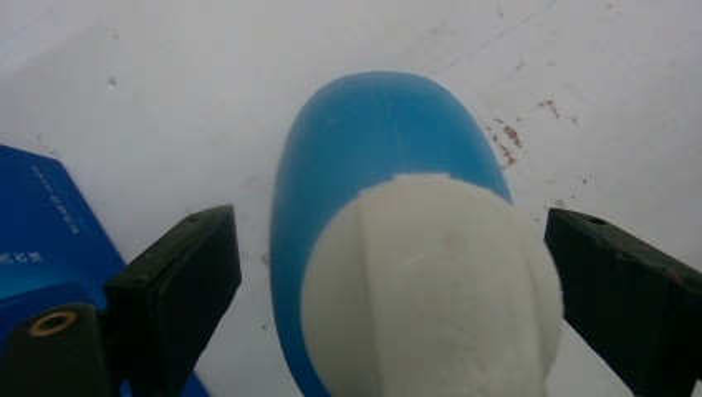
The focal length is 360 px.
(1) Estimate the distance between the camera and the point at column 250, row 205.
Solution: Measured from the camera, the point at column 250, row 205 is 23.2cm away.
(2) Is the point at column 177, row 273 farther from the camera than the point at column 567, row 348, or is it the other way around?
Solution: Of the pair the point at column 177, row 273 and the point at column 567, row 348, the one farther out is the point at column 567, row 348.
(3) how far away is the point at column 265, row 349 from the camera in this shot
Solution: The point at column 265, row 349 lies at roughly 22.6cm from the camera.
